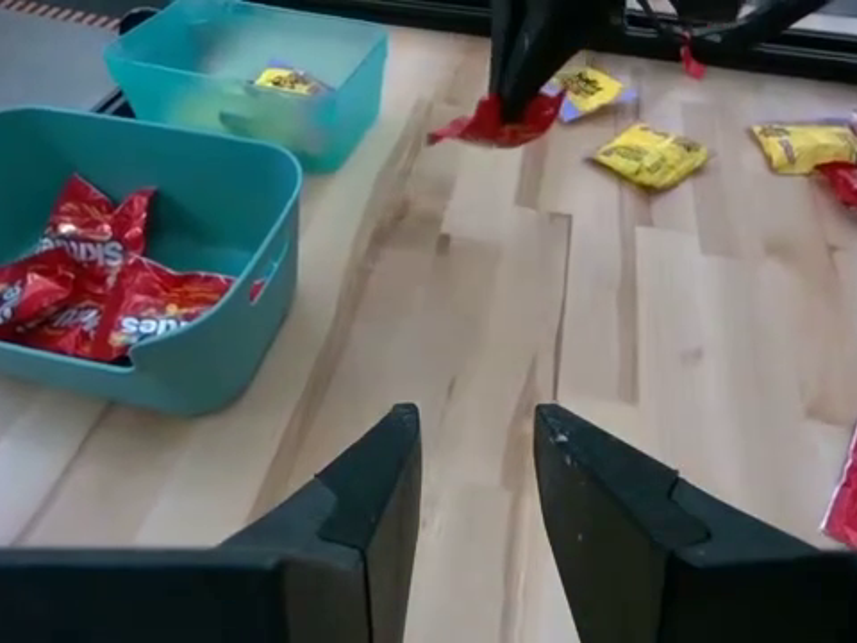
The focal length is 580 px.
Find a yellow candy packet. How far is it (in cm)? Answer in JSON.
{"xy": [654, 158], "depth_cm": 44.1}
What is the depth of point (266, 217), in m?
0.340
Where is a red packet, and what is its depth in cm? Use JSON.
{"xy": [479, 127], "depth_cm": 31.3}
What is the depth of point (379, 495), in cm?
6.9
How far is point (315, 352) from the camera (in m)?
0.322
